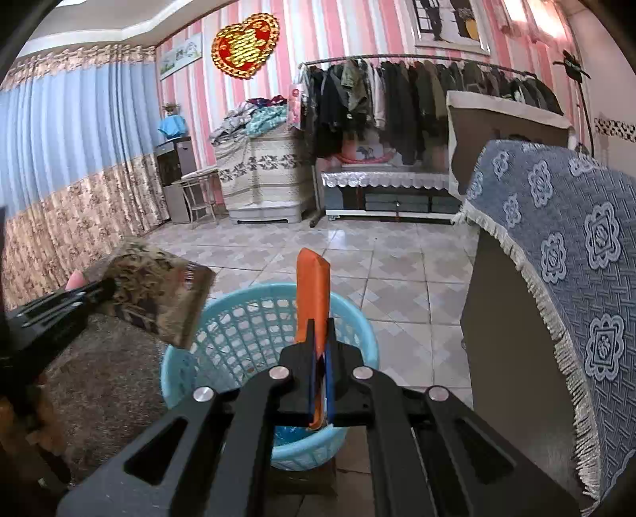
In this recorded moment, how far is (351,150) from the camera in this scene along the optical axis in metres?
2.03

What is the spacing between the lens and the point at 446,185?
1589 mm

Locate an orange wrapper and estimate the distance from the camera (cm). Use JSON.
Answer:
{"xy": [312, 290], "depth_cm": 12.8}

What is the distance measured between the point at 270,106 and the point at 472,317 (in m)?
2.09

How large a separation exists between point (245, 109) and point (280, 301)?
2.10 meters

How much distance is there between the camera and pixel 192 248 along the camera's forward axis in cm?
186.9

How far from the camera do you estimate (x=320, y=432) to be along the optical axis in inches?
6.33

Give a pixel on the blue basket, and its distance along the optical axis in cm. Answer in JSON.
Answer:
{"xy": [254, 330], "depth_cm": 37.1}

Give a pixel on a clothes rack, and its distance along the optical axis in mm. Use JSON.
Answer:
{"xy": [417, 100], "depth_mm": 1304}

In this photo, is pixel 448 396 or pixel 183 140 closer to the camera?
pixel 448 396

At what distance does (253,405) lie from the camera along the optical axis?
0.06 metres

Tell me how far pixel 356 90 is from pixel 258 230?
4.420 ft

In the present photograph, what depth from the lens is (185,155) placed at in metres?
2.35

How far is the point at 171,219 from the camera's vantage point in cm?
272.0

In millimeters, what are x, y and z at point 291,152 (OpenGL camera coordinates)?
(-215, 852, -1789)

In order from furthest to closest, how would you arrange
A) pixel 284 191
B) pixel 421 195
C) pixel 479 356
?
pixel 284 191
pixel 421 195
pixel 479 356

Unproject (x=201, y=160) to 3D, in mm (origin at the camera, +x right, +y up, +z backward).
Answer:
(-1408, 1207, -2515)

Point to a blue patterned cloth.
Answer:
(557, 247)

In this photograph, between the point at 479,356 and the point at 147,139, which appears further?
the point at 147,139

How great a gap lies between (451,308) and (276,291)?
2.951 feet

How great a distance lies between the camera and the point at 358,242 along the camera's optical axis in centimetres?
161.2
